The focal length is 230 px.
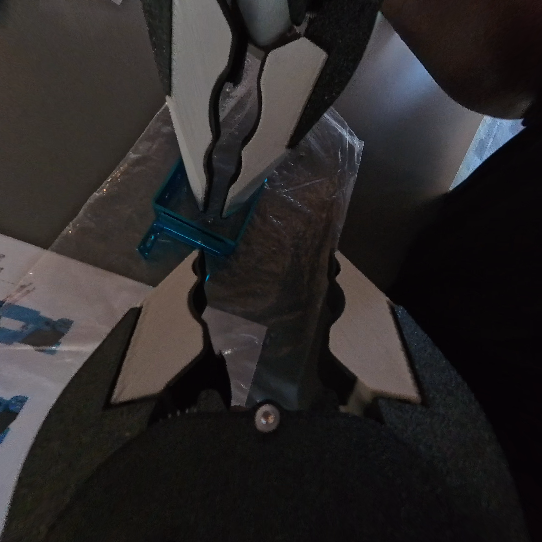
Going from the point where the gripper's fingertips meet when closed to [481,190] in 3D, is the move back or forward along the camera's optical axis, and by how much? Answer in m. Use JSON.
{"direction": "forward", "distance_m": 0.039}

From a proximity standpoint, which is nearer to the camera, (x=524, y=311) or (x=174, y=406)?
(x=174, y=406)

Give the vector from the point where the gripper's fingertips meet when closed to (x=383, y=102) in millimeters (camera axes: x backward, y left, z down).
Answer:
(-131, -140, -196)

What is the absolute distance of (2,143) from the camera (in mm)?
136

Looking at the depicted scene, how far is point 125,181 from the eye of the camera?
0.15 meters

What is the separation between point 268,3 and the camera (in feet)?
0.33

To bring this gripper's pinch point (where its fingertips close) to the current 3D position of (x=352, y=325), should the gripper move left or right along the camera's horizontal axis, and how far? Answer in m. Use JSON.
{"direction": "right", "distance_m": 0.029}

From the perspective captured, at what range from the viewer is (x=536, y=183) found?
152mm

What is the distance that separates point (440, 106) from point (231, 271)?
0.40 meters

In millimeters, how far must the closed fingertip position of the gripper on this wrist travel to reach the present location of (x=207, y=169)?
61

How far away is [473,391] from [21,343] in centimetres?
26.5

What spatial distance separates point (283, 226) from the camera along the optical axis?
0.624 feet

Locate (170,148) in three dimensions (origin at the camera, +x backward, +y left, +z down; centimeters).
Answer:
(-17.2, 7.6, -9.3)

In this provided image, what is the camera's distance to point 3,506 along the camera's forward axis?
0.337 ft

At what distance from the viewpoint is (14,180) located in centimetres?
13.4

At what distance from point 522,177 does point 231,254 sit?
8.46 inches

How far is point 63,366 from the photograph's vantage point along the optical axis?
122 millimetres

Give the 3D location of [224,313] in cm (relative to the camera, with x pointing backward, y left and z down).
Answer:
(-15.7, 3.2, 2.9)

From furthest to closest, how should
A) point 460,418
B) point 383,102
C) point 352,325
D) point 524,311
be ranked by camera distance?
1. point 383,102
2. point 524,311
3. point 352,325
4. point 460,418

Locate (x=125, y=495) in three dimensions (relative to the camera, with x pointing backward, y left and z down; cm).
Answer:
(-4.1, 2.6, 4.0)

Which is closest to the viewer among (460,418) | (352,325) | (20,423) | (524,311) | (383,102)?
(460,418)

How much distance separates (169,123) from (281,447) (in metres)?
0.21

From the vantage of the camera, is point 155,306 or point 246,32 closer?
point 155,306

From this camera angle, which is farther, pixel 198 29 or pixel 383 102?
pixel 383 102

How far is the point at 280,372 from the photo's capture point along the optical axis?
161 mm

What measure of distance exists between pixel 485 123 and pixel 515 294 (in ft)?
1.33

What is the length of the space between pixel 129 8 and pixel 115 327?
26.7cm
